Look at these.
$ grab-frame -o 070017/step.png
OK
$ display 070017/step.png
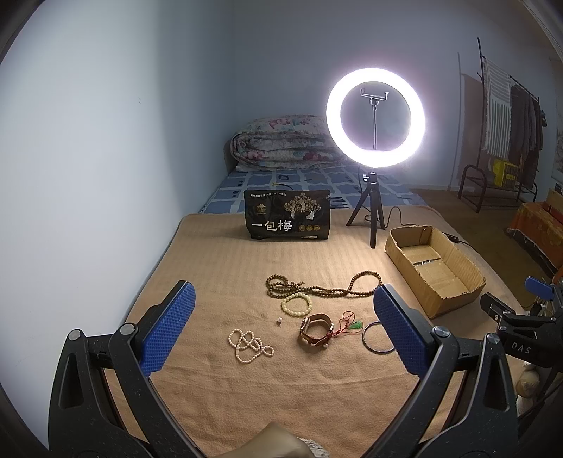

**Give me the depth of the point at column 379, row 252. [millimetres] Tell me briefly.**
Roughly 544 mm from the viewpoint.

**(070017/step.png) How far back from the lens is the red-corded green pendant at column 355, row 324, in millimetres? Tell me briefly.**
Around 354 mm.

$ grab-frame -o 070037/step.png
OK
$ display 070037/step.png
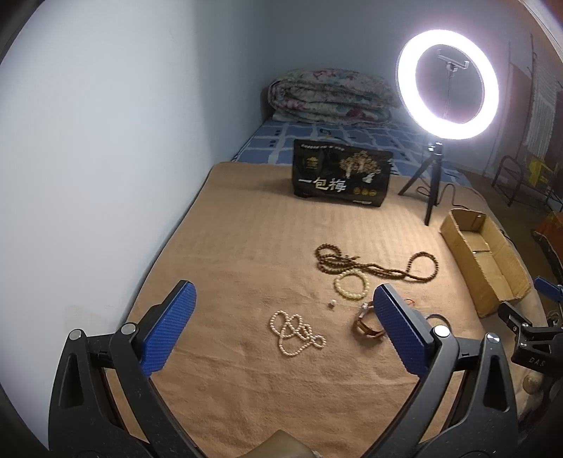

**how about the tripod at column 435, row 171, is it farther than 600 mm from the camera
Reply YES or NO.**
NO.

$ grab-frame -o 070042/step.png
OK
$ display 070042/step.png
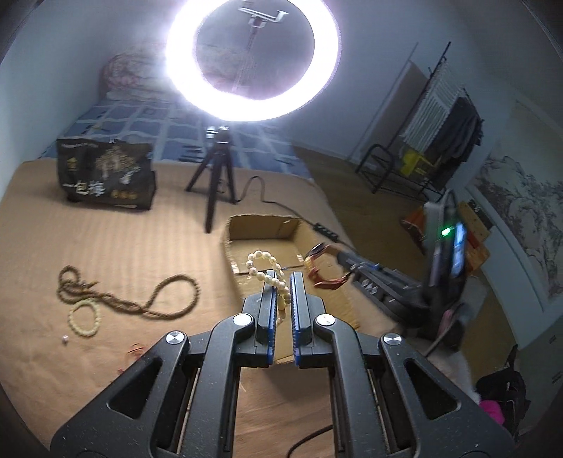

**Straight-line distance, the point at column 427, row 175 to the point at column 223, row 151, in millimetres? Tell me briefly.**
approx 2444 mm

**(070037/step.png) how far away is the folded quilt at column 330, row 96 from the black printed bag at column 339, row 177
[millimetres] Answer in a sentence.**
It comes to 785 mm.

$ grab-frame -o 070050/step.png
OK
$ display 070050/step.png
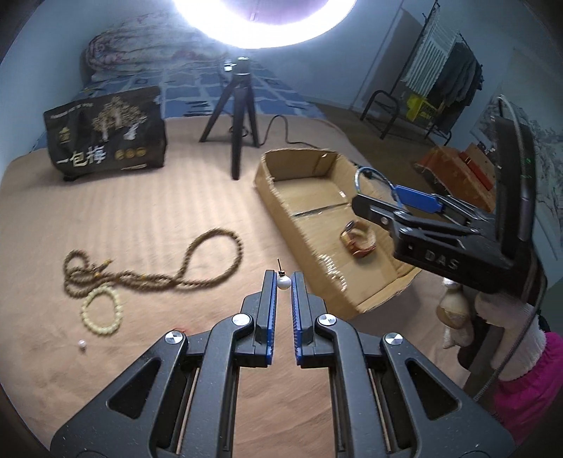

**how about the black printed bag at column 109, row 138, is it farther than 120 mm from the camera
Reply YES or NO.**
YES.

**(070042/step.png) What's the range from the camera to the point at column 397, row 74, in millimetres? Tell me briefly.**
Roughly 1516 mm from the viewpoint.

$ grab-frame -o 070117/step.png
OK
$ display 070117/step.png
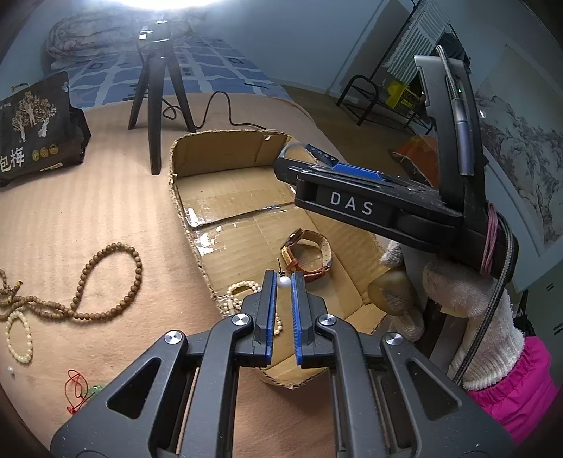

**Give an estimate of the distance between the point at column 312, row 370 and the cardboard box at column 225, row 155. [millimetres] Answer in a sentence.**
My estimate is 258 mm.

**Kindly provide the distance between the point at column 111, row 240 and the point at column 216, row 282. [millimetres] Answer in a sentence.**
That's roughly 127 mm.

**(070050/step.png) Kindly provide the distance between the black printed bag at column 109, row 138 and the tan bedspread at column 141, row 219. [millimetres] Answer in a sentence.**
I get 151 mm.

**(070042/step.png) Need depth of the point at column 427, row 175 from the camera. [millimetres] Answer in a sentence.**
That's 2018 mm.

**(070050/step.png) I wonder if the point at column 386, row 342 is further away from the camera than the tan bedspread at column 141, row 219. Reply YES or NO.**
NO.

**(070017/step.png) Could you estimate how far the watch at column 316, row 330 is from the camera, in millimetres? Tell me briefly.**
Estimated at 353 mm.

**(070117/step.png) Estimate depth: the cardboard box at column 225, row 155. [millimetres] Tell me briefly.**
Maybe 268 mm.

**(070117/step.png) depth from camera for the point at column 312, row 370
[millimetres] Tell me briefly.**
135 mm, roughly.

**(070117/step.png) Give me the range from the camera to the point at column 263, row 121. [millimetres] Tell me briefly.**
Somewhere near 417 mm.

